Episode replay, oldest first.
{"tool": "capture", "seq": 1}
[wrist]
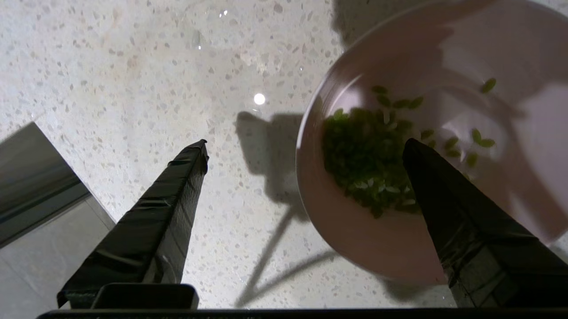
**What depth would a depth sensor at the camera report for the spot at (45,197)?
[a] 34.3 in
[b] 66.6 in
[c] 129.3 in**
[a]

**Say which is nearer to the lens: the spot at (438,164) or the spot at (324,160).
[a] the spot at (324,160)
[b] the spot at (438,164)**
[b]

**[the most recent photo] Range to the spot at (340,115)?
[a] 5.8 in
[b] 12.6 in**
[a]

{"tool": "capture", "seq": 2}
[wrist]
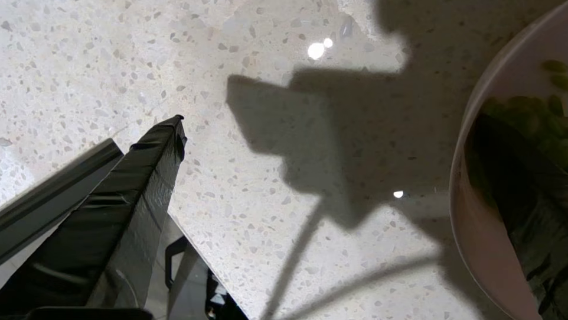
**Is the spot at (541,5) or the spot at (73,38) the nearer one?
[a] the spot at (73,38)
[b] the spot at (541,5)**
[b]

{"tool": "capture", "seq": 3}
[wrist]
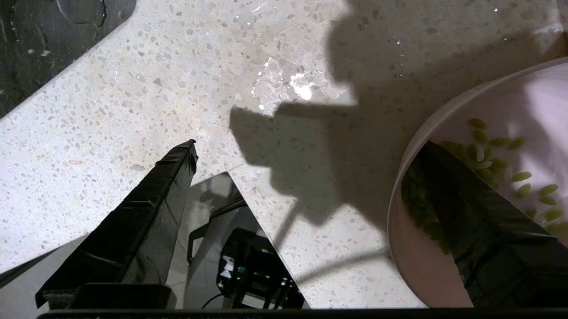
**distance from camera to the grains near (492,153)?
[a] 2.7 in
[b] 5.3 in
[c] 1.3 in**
[b]

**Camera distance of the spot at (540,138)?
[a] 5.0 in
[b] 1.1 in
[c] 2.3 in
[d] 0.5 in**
[a]

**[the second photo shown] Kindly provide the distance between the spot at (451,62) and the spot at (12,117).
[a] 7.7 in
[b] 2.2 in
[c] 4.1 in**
[a]

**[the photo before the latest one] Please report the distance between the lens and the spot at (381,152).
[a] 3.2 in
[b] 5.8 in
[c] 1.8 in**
[b]

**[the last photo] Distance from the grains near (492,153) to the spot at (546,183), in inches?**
1.1 in

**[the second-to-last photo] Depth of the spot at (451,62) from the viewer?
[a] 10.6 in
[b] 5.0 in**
[b]

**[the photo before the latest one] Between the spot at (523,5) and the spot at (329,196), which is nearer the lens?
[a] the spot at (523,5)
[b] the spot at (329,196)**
[a]

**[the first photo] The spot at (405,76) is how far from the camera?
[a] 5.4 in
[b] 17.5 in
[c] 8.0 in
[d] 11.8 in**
[a]

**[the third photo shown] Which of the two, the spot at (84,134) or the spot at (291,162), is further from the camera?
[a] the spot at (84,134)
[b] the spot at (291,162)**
[a]

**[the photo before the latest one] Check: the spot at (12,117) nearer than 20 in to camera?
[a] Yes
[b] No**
[a]

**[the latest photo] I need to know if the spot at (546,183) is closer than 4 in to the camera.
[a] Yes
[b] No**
[b]

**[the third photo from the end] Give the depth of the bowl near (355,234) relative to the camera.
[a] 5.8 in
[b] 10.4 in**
[a]

